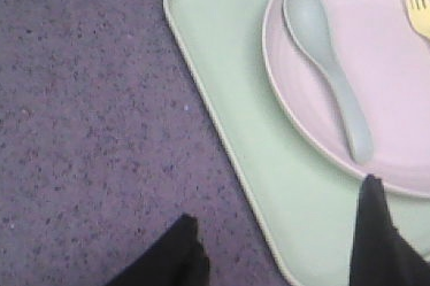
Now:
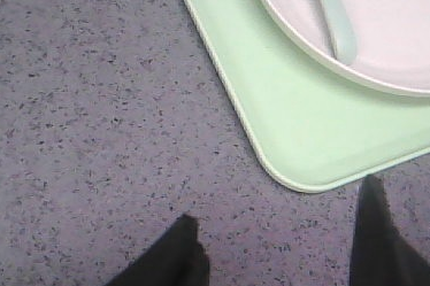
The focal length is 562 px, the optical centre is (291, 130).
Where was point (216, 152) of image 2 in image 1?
[238, 261]
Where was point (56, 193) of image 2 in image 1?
out of view
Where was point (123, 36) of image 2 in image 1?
[147, 143]
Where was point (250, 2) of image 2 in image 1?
[268, 101]
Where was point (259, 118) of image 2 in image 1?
[279, 224]
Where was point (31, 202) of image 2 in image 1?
out of view
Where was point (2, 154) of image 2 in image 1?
[33, 274]
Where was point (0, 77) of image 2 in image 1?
[30, 193]
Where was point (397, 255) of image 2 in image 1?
on the gripper
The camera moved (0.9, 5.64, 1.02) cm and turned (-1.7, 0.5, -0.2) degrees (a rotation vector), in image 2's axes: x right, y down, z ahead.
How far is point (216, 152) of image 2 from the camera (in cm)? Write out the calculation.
Same point in image 1: (238, 261)
Lens distortion: small
With the camera's turn undone = (238, 261) rotated by (1.7, -0.5, 0.2) degrees = (233, 243)
Parallax in y = 243 - 152 = 91 px
Pixels from centre = 243 - 130 = 113 px
Depth = (focal length * move down - pixels from centre * move ahead) / parallax = (562 * 5.64 - 113 * 1.02) / 91 = (3169.68 - 115.26) / 91 = 3054.42 / 91 = 33.6 cm
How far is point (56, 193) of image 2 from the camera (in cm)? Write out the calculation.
Same point in image 1: out of view, so can't triangulate
Depth by eye ~ 29.9 cm
